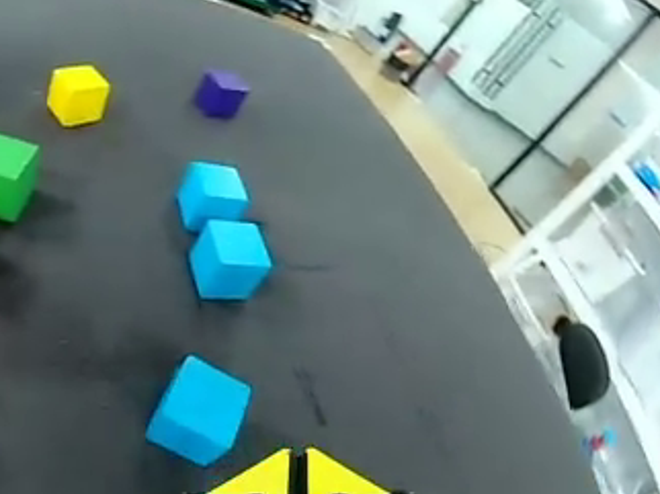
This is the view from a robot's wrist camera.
- Suppose a robot labels objects in order along a horizontal pass, and the green cube at (3, 169) gets a later label than the light-blue cube at (199, 415). Did it start at the right or left?
= right
- Were the two exactly the same model, which would appear tinier in this gripper's view, the light-blue cube at (199, 415) or the yellow cube at (80, 91)?
= the yellow cube
- To get the yellow cube at (80, 91) more centred, should the arm rotate the camera a bit left?
= yes
- Starting at the light-blue cube at (199, 415) and applying the offset to the green cube at (3, 169) twice, on which side of the green cube at (3, 169) do you land, left or right?
= left
- Sorting by position in the frame with the lowest in the image listed first, which of the green cube at (3, 169) or the yellow cube at (80, 91) comes first?
= the green cube
- If you scatter-plot the objects' pixel coordinates on matplotlib's default y-up axes without inverting them, which of the yellow cube at (80, 91) or the green cube at (3, 169) is plotted higher?
= the green cube
